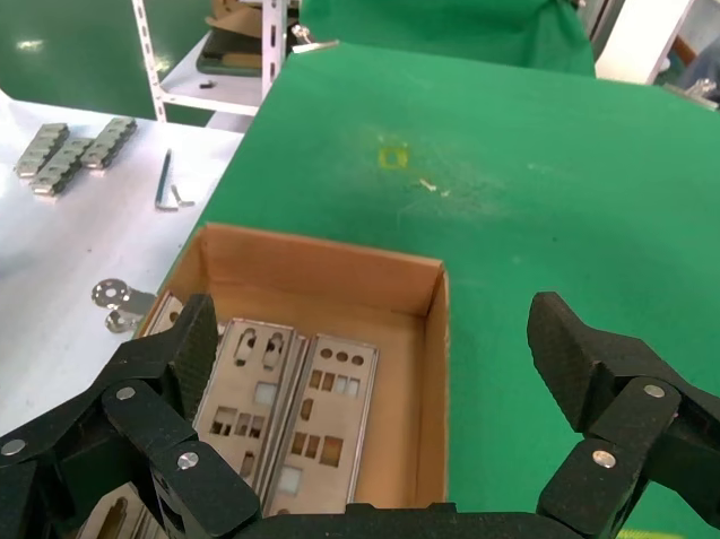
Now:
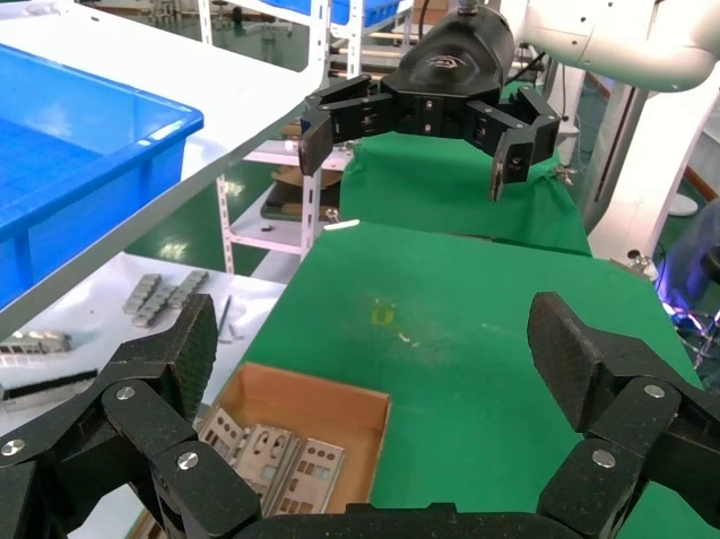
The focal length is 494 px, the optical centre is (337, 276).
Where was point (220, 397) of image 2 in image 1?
[170, 279]
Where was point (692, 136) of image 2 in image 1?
out of view
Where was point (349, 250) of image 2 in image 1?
[331, 77]
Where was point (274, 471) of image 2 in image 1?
[272, 391]
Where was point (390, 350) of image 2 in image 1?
[414, 203]
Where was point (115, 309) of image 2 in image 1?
[4, 172]
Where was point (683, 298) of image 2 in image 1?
hidden
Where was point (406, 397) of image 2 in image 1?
[448, 265]
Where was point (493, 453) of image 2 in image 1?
hidden
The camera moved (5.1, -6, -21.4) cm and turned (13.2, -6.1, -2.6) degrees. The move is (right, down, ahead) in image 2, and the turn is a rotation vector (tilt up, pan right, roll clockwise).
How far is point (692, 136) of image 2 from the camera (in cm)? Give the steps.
In image 1: out of view, so can't triangulate
Estimated depth: about 159.9 cm
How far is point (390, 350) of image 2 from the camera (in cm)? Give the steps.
In image 1: (414, 203)
Lens distortion: small
With the camera's turn undone = (414, 203) rotated by (-13.2, 6.1, 2.6) degrees = (469, 322)
Parallax in x = 469 - 390 = 79 px
Pixels from centre = 469 - 337 = 132 px
Depth = (focal length * move right - pixels from centre * move ahead) / parallax = (494 * 5.1 - 132 * (-21.4)) / 79 = (2519.4 - (-2824.8)) / 79 = 5344.2 / 79 = 67.6 cm
